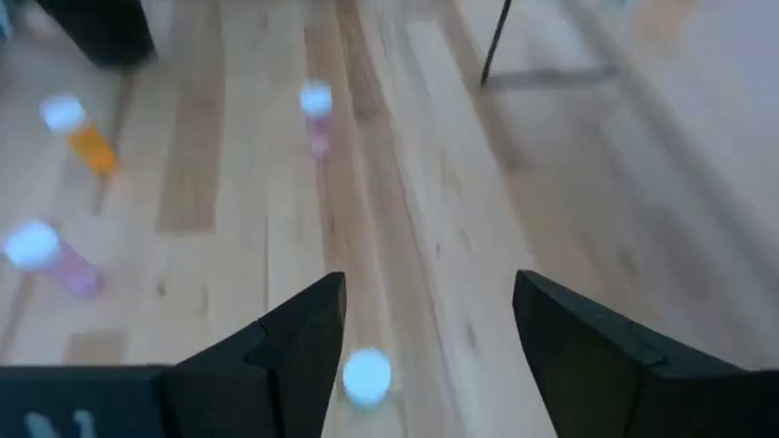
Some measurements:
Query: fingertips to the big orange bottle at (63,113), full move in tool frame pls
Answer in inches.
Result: It's 10.4 in left, 1.1 in up and 8.4 in forward in the gripper's frame.
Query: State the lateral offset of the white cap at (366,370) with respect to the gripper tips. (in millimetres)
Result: 25 mm left.
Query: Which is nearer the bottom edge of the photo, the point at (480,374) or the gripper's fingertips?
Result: The point at (480,374) is nearer the bottom of the photo than the gripper's fingertips.
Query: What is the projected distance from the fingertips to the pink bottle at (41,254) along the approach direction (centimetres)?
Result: It's 12.0 cm.
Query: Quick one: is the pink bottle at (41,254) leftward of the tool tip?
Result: yes
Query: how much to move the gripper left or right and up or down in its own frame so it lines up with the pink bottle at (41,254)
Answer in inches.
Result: To center the pink bottle at (41,254) on the tool axis, the gripper moves 8.9 in left and 1.9 in down.
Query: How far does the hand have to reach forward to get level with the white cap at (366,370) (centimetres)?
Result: Estimated 7.7 cm.
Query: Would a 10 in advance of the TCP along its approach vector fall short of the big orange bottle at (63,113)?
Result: no
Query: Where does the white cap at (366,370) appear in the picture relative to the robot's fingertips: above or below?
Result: In the picture, the white cap at (366,370) is below the robot's fingertips.
